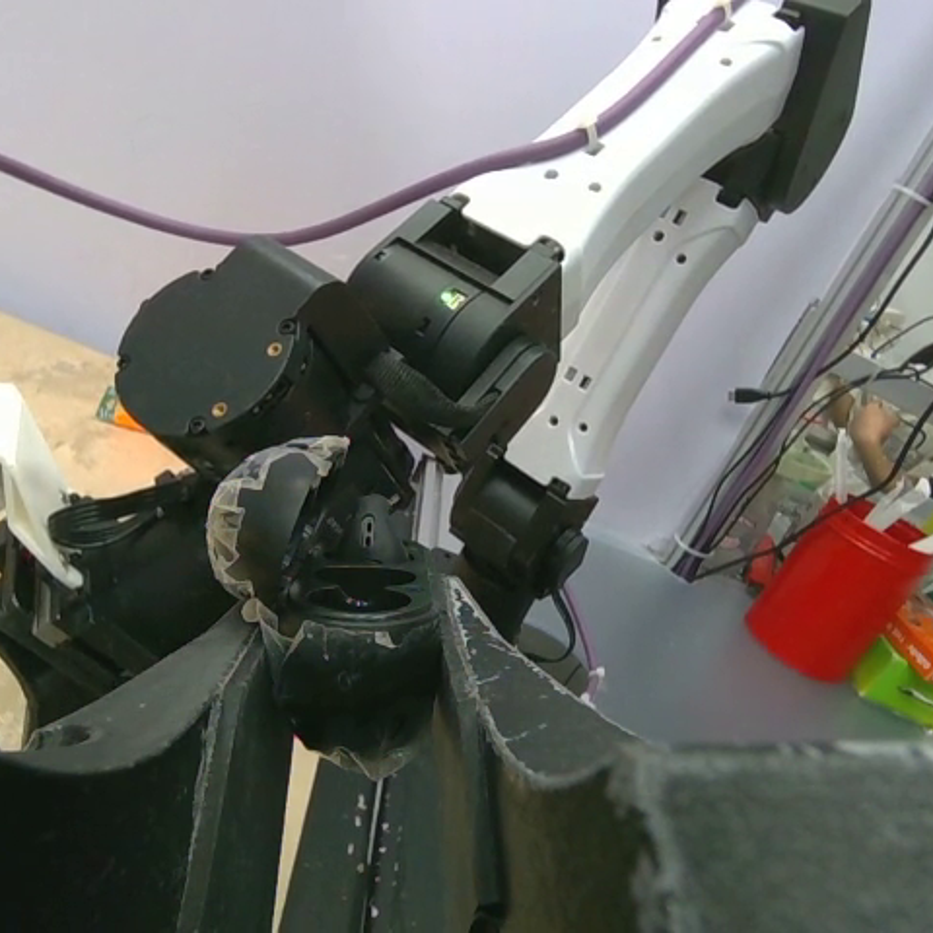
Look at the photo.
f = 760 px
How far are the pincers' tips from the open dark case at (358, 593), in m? 0.035
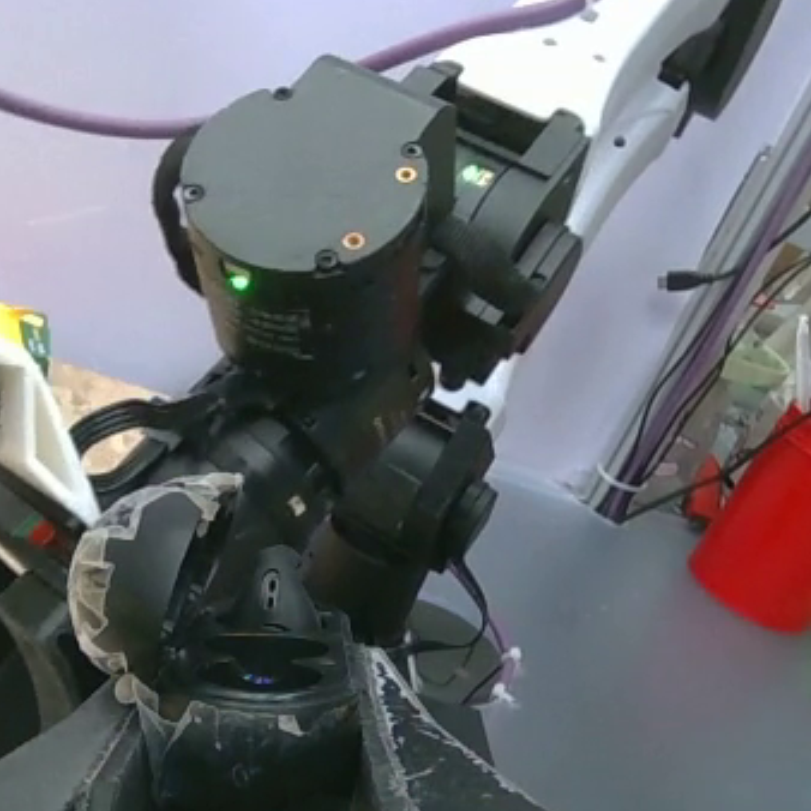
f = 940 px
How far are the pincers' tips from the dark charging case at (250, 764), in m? 0.049
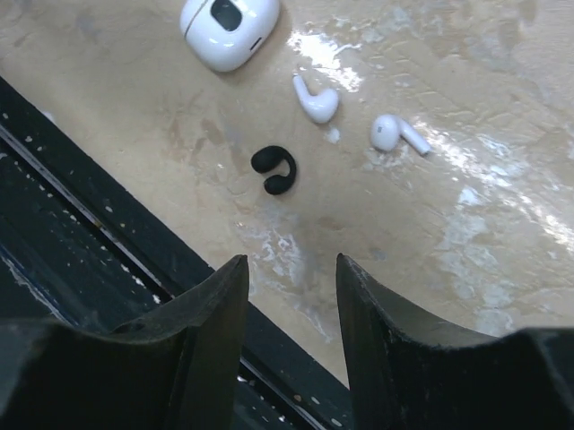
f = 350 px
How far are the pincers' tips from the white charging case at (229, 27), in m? 0.126
